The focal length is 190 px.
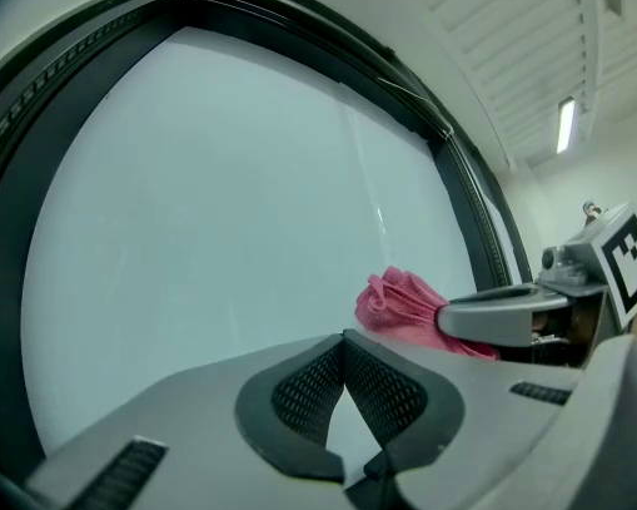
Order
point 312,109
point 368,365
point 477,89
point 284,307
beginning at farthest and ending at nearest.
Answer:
1. point 477,89
2. point 312,109
3. point 284,307
4. point 368,365

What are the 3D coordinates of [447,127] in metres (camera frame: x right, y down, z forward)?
(0.444, -0.449, 0.487)

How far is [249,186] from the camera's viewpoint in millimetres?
186

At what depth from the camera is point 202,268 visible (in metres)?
0.145

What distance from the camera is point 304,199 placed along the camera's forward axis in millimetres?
217

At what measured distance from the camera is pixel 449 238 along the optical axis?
413 millimetres

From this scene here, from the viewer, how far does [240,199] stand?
0.177 meters

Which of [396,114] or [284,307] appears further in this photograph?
[396,114]

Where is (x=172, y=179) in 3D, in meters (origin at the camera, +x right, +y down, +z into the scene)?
(-0.136, -0.066, 0.146)

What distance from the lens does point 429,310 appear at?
0.473 feet

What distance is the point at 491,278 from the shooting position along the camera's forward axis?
15.92 inches

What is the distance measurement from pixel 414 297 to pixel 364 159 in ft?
0.872

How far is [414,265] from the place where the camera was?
11.65 inches

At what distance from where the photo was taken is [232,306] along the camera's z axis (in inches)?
5.90

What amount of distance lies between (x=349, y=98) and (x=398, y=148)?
0.574ft

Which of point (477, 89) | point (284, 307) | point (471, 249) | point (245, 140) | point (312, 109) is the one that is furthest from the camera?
point (477, 89)

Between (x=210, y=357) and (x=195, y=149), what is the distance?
0.633 ft

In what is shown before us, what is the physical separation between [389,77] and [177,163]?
51.0 cm

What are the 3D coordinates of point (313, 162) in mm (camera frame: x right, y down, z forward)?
(-9, -127, 243)

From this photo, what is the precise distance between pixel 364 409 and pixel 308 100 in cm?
41.4

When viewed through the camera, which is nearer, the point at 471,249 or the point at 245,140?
the point at 245,140

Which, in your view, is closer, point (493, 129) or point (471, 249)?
point (471, 249)

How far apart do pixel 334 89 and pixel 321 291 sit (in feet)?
1.463
